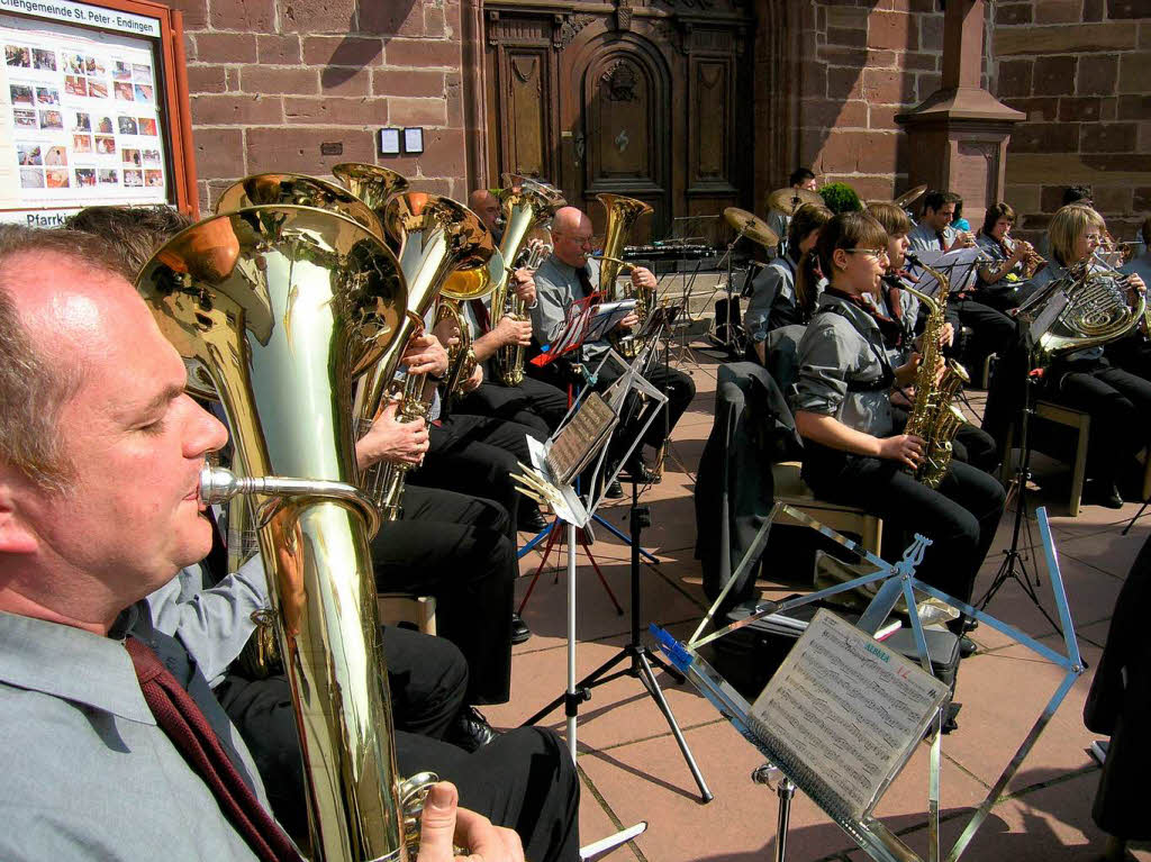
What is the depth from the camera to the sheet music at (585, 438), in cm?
250.8
